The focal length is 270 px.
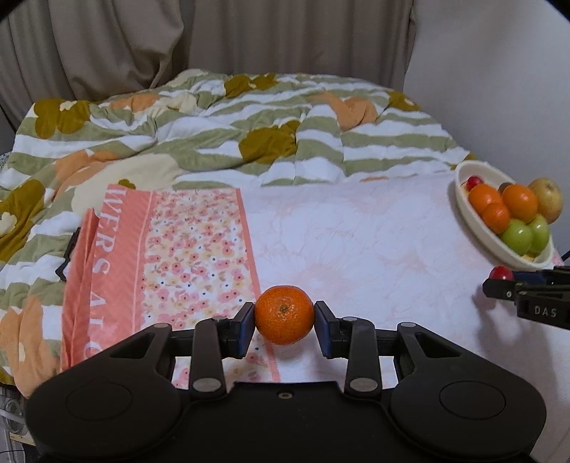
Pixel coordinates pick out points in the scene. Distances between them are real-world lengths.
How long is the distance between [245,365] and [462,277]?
0.785ft

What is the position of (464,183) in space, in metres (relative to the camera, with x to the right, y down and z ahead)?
(0.267, -0.097, 0.324)

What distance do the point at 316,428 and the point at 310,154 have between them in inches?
23.03

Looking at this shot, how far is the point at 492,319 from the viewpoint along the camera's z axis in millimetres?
215

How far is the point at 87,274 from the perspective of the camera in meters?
0.21

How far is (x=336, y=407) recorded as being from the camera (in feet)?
0.18

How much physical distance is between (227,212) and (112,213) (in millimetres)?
141

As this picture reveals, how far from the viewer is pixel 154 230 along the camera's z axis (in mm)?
261

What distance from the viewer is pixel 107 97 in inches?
33.78

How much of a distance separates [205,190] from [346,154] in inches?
19.14

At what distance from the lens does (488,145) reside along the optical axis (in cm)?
75.7

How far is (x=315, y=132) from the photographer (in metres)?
0.64

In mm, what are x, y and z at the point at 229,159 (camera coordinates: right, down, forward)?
(-135, -215, 609)

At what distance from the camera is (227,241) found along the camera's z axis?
0.26 m

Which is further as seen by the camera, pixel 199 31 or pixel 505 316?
pixel 199 31

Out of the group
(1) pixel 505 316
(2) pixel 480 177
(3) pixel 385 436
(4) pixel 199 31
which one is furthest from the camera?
(4) pixel 199 31

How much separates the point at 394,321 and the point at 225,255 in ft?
0.55

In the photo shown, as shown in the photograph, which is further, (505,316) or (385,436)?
(505,316)

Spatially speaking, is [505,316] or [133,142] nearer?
[505,316]

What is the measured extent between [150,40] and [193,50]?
0.23 meters

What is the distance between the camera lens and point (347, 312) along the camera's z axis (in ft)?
0.72

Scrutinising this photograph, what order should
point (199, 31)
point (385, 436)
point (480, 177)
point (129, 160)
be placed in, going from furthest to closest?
point (199, 31)
point (129, 160)
point (480, 177)
point (385, 436)

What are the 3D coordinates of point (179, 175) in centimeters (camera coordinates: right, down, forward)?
(-24.9, -17.2, 57.3)
